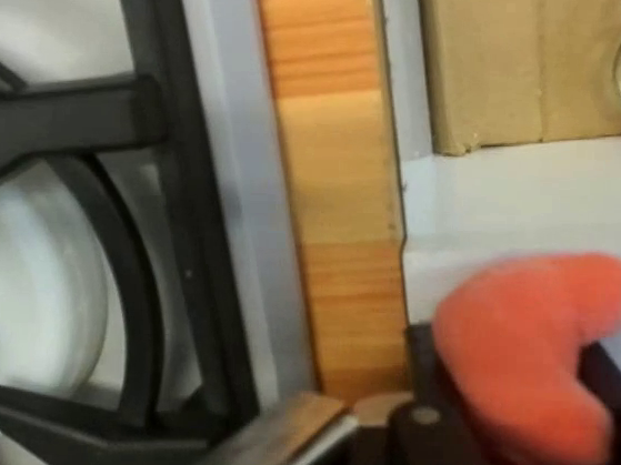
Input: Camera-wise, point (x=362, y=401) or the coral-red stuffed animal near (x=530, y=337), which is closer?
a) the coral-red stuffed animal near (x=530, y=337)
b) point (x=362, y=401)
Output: a)
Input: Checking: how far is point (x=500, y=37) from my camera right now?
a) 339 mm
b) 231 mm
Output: b)
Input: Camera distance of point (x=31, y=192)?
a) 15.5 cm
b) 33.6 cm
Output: a)
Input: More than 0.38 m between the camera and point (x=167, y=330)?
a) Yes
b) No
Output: b)
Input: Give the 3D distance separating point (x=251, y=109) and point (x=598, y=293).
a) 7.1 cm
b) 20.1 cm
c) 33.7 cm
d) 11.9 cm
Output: a)
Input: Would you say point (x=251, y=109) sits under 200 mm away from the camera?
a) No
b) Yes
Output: b)
